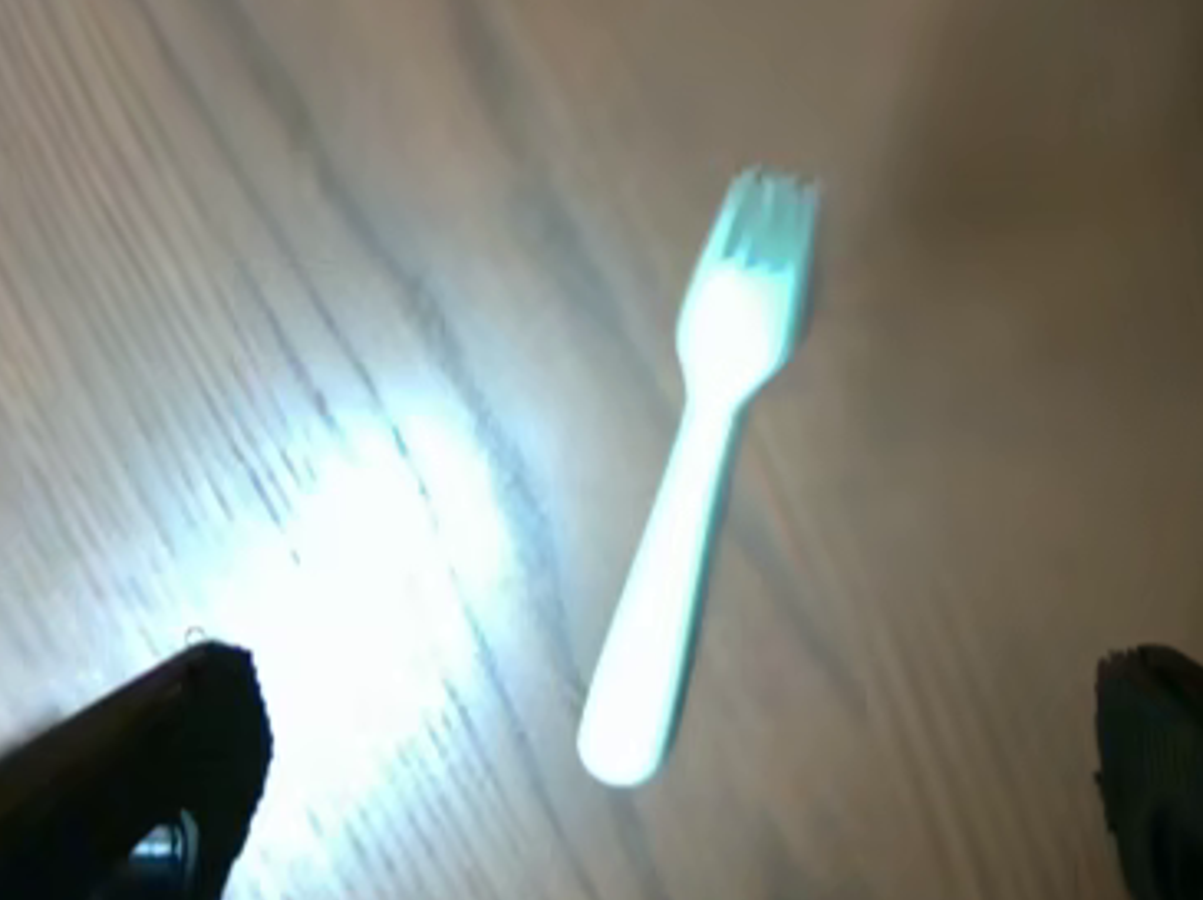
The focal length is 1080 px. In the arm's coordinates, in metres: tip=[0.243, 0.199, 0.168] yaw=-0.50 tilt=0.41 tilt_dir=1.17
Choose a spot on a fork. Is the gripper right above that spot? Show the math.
Fork: pixel (746, 295)
Going straight down, the gripper lands at: (691, 421)
Gap right in the image ≈ 0.014 m
Gap up in the image ≈ 0.034 m
Image right, in the arm's axes = (cos(yaw), sin(yaw)) = (cos(-0.50), sin(-0.50)) = (0.878, -0.479)
Image up, in the arm's axes = (-sin(yaw), cos(yaw)) = (0.479, 0.878)
Move = gap right · image right + gap up · image up = 0.014 · (0.878, -0.479) + 0.034 · (0.479, 0.878) = (0.029, 0.023) m
New position = tip + move = (0.243, 0.199) + (0.029, 0.023) = (0.272, 0.222) m
Length of the move = √(0.029² + 0.023²) = 0.037 m
Lined up (within 0.02 m)? 0.037 ≥ 0.02, so no
